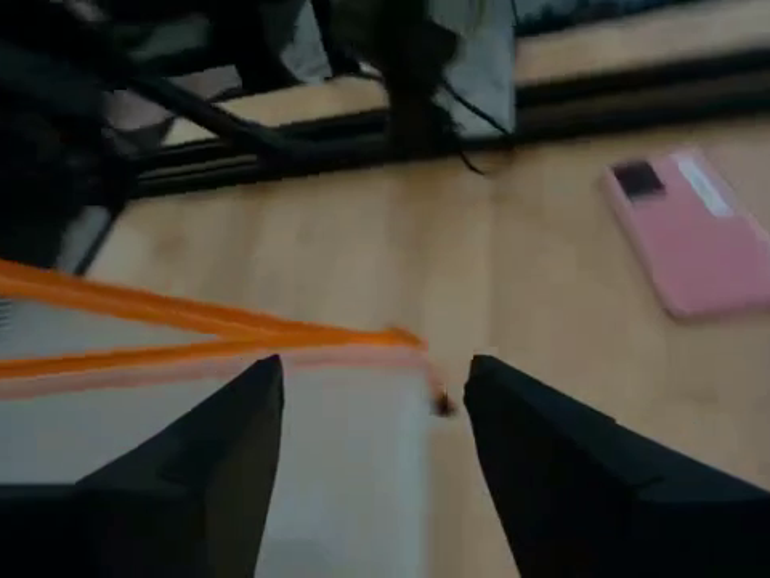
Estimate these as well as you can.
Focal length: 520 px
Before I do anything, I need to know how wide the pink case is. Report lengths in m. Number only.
0.076

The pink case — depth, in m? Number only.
0.330

